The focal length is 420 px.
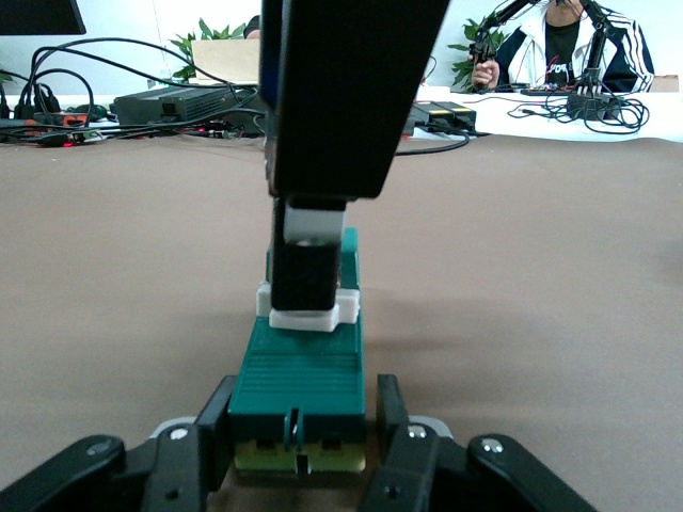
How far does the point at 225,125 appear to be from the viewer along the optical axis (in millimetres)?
625

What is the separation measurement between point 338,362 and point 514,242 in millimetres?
203

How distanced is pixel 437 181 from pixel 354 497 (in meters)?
0.345

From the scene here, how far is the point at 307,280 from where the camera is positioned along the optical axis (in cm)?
15.0

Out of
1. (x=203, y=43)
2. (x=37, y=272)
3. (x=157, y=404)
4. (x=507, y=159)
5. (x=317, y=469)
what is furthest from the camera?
(x=203, y=43)

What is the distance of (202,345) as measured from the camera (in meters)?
0.202

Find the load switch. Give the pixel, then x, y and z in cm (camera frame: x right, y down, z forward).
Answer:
(303,368), at (-1.4, 3.8, 14.4)

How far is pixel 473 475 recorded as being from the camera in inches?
4.11

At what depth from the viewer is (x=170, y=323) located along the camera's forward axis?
21.8cm

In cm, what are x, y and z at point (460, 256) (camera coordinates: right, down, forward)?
(7.9, -0.3, 28.1)

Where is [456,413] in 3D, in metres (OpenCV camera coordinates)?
(0.044, 0.061, 0.163)

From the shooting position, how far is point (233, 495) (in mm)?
135

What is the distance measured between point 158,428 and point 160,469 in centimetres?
6.4

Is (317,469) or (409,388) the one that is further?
(409,388)

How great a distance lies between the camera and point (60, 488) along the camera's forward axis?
9.2 centimetres

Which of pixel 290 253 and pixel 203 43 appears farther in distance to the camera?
pixel 203 43

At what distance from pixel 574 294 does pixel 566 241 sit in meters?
0.076

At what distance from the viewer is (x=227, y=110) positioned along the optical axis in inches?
24.03
